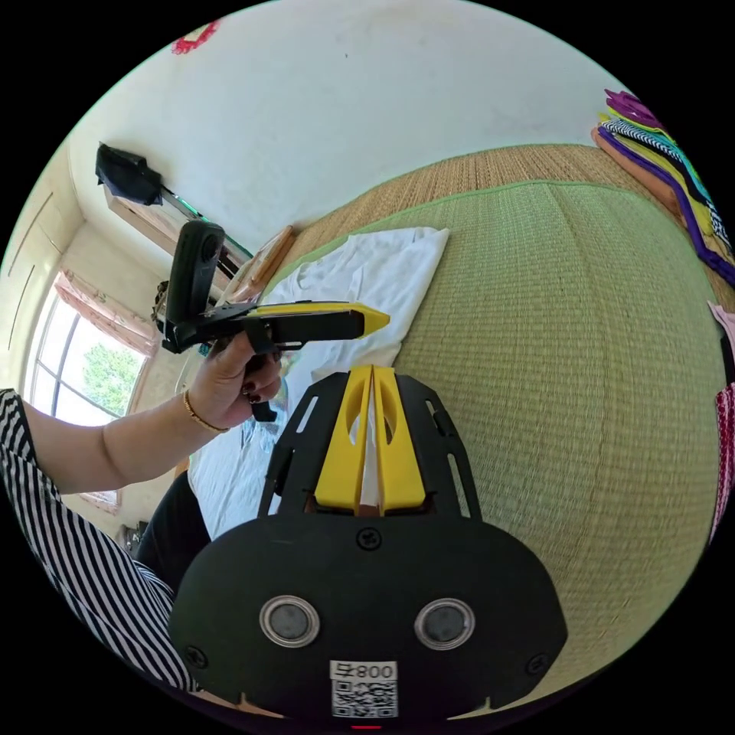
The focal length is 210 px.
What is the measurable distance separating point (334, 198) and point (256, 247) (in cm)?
66.9

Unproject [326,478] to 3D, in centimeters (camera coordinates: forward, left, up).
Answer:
(6.4, 1.4, -3.4)

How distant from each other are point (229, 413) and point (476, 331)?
0.247m

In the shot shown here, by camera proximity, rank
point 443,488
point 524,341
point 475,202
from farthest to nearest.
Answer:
point 475,202
point 524,341
point 443,488

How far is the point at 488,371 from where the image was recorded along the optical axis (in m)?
0.161

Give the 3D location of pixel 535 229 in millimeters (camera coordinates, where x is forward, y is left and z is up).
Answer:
(173, -196, 171)

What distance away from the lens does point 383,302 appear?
0.888ft

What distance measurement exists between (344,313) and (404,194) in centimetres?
46.7

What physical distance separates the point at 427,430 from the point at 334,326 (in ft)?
0.324

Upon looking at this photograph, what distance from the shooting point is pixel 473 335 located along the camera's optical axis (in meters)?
0.183

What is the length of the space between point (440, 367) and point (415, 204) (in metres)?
0.379

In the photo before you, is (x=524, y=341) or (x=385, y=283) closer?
(x=524, y=341)

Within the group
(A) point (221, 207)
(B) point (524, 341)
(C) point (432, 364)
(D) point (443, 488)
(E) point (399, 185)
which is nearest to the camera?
(D) point (443, 488)

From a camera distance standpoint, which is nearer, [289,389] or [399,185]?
[289,389]

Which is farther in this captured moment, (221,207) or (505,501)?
(221,207)

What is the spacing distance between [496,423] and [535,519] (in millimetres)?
75

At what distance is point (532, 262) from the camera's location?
0.543ft

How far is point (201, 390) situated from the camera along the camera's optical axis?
15.6cm

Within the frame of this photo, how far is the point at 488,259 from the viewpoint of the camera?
20.2 centimetres

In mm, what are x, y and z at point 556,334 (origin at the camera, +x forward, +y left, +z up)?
(132, -150, 31)

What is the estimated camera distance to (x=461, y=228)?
0.816ft

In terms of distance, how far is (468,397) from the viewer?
0.164 m

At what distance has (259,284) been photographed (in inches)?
28.47
